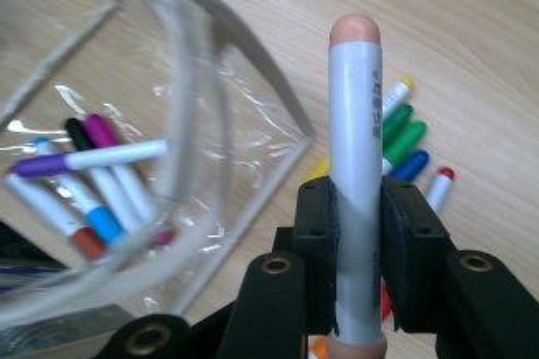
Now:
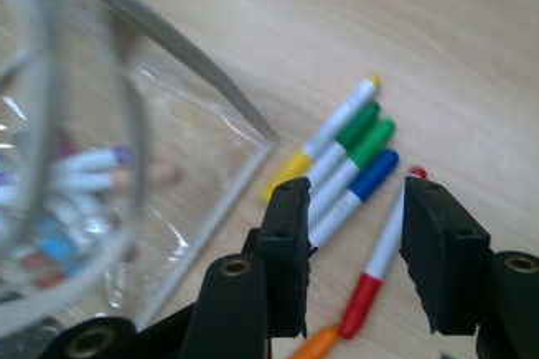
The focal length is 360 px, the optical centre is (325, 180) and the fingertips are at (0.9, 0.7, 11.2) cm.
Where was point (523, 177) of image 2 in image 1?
out of view
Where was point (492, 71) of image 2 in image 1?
[518, 80]
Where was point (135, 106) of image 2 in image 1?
[225, 107]
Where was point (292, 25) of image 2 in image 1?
[330, 26]
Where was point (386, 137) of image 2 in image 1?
[418, 138]
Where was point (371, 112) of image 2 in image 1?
[405, 114]
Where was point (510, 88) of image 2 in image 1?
[535, 96]
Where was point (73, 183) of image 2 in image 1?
[120, 168]
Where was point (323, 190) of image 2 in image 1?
[358, 186]
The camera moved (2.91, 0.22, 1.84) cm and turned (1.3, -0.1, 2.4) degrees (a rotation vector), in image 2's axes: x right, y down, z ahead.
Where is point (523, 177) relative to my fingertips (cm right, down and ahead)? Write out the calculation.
Match in image 1: out of view, so can't triangulate
Depth by eye ≈ 28.3 cm
Right of the camera = (x − centre x) × depth ÷ focal length = (523 − 325) × 28.3 ÷ 360 = 15.6 cm
Down from the camera = (y − centre y) × depth ÷ focal length = (177 − 180) × 28.3 ÷ 360 = -0.2 cm
Offset = (right, down, depth) − fingertips = (15.6, -0.2, 28.3) − (0.9, 0.7, 11.2) = (14.7, -0.9, 17.1) cm
Would the fingertips close on that exact spot? no
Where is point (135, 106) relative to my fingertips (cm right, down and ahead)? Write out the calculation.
Match in image 1: (225, 107)
Lens distortion: small
Without the rotation = (225, 107) rotated by (-1.3, 0.1, -2.4) degrees = (223, 120)
Parallax in x = 223 − 135 = 88 px
Pixels from centre = 223 − 325 = -102 px
Depth = (focal length × move right − pixels from centre × move ahead) ÷ parallax = (360 × 2.91 − (-102) × 1.84) ÷ 88 = (1047.6 − (-187.68)) ÷ 88 = 1235.28 ÷ 88 = 14.0 cm
Right of the camera = (x − centre x) × depth ÷ focal length = (135 − 325) × 14.0 ÷ 360 = -7.4 cm
Down from the camera = (y − centre y) × depth ÷ focal length = (106 − 180) × 14.0 ÷ 360 = -2.9 cm
Offset = (right, down, depth) − fingertips = (-7.4, -2.9, 14.0) − (0.9, 0.7, 11.2) = (-8.3, -3.6, 2.8) cm
Would the fingertips close on that exact spot? no
